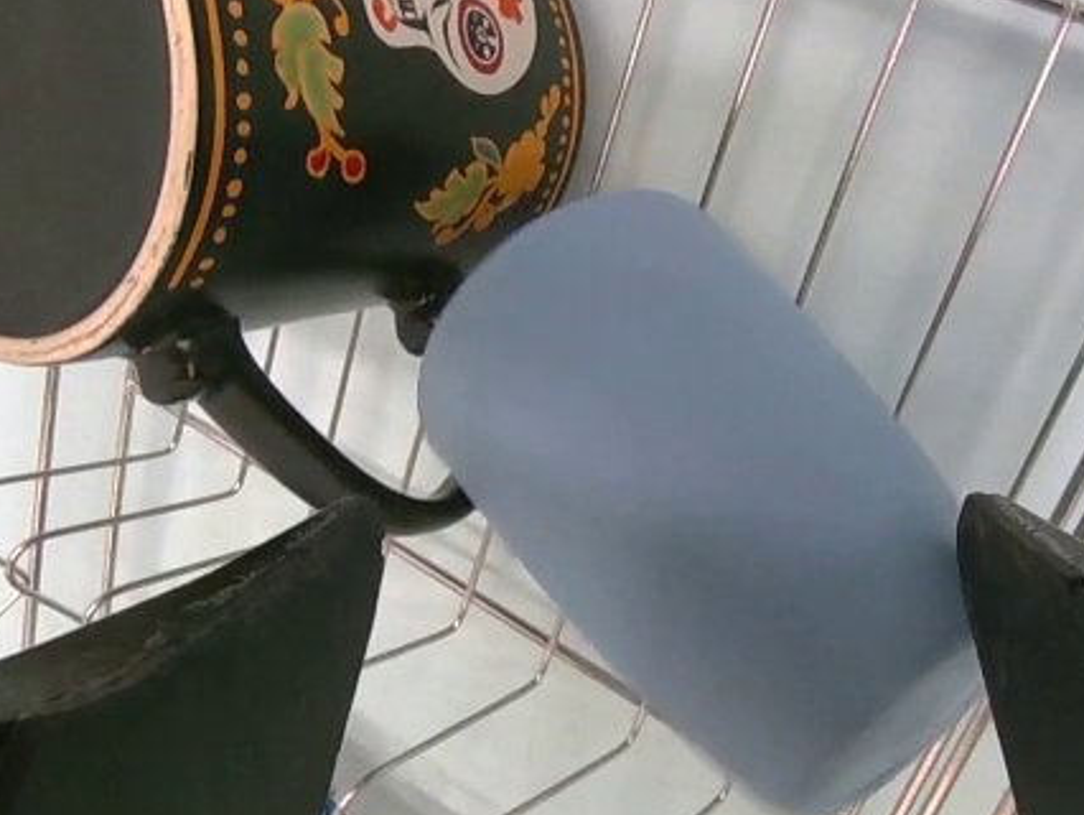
> Would a person facing the camera need to reach to their right to get the mug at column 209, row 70?
yes
> Drawing a vertical divider line midway between the mug and the light-blue cup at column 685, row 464, which side of it is the light-blue cup on, right or left?
right
> If the picture were flipped upside down, would the mug be above the light-blue cup?
no
> Cropping away the lower part of the picture bit by bit, which of the mug or the light-blue cup is the last to remain?
the mug
